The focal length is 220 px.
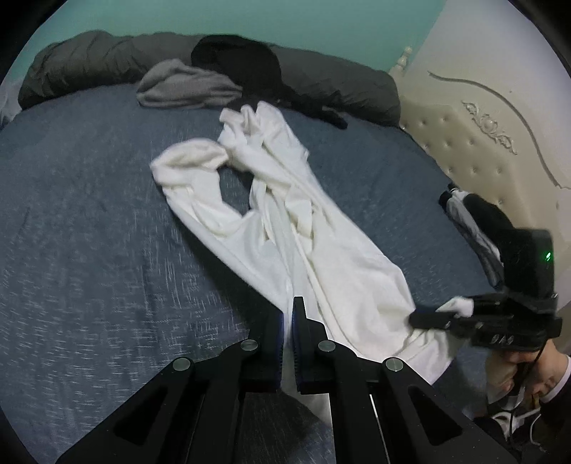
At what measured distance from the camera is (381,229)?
381 millimetres

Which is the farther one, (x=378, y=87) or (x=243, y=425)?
(x=378, y=87)

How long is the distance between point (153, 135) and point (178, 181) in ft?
0.782

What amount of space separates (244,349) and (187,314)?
0.482ft

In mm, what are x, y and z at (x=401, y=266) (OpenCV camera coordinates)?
(196, 39, 338)

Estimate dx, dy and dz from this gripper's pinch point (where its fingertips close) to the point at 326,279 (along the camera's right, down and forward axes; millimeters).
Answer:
(35, -3, 58)

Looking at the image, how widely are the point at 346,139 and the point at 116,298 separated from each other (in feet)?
2.328

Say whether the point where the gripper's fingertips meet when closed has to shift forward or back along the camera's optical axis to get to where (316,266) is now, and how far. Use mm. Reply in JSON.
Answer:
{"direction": "forward", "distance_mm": 64}

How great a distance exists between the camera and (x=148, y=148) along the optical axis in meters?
0.309

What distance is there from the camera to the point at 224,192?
11.40 inches

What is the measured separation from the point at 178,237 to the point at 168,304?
0.083m

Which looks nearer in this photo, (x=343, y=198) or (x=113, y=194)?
(x=113, y=194)

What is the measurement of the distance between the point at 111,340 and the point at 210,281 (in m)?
0.125

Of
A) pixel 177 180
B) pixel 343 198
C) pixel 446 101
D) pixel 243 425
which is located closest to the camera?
pixel 243 425

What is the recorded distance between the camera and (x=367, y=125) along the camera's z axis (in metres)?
0.868

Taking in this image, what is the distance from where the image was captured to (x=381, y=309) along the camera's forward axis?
178mm

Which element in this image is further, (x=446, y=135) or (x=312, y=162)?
(x=446, y=135)

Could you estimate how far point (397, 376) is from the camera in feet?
0.173

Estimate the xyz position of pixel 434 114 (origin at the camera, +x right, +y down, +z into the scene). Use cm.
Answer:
(79.8, -69.5, 83.3)

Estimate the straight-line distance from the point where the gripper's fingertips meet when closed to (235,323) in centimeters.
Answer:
9.7

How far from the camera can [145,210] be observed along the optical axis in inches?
9.35

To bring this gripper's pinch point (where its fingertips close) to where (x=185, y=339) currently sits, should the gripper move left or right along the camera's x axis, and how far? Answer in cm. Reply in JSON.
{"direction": "left", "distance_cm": 9.2}

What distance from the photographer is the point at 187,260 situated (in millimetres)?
224

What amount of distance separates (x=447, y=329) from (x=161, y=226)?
31.8 centimetres

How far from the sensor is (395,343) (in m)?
0.159

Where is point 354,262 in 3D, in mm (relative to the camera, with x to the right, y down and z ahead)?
(66, 19, 205)

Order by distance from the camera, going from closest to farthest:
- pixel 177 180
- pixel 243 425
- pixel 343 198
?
1. pixel 243 425
2. pixel 177 180
3. pixel 343 198
